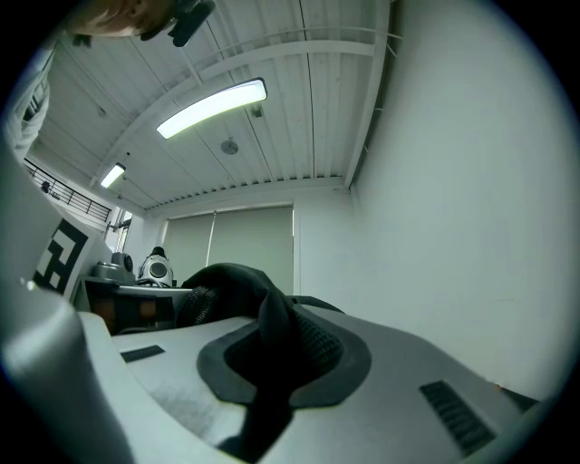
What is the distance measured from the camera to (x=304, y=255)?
1.923m

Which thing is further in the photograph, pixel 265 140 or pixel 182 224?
pixel 182 224

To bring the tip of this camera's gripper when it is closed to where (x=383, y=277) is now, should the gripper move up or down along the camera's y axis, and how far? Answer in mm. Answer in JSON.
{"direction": "down", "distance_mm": 412}

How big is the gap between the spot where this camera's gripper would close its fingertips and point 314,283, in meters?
1.818

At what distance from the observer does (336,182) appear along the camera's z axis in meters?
2.112

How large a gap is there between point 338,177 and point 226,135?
1.783 m

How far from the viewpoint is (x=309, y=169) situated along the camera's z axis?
2032 millimetres

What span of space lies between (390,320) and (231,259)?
93.06 inches

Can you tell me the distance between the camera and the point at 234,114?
1.141m

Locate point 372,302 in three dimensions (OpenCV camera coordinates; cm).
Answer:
(100.5, 84.5, 144.6)

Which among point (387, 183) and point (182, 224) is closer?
point (387, 183)

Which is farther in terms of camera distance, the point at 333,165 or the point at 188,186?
the point at 188,186

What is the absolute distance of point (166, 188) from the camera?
220.2 cm

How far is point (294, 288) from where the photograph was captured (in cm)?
180.4

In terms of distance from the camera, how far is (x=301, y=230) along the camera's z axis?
80.61 inches

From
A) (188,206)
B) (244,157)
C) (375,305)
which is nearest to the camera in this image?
(375,305)

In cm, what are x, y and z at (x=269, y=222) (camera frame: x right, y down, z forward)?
(-35.9, -19.4, 233.7)

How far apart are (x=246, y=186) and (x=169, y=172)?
1424mm

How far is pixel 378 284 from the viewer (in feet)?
4.444

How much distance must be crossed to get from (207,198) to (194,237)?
0.879m

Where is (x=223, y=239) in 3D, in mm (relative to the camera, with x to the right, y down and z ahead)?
(-1241, 110, 2392)

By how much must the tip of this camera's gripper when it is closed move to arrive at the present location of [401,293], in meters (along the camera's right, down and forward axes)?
(0.959, 0.456, 0.824)

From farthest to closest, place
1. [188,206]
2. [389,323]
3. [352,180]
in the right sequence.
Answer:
[188,206], [352,180], [389,323]

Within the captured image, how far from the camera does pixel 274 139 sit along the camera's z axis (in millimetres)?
1501

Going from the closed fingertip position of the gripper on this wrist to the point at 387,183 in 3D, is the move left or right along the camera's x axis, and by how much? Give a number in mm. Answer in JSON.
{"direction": "right", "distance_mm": 960}

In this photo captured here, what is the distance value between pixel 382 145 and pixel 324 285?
1.783 m

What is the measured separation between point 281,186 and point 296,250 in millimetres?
1115
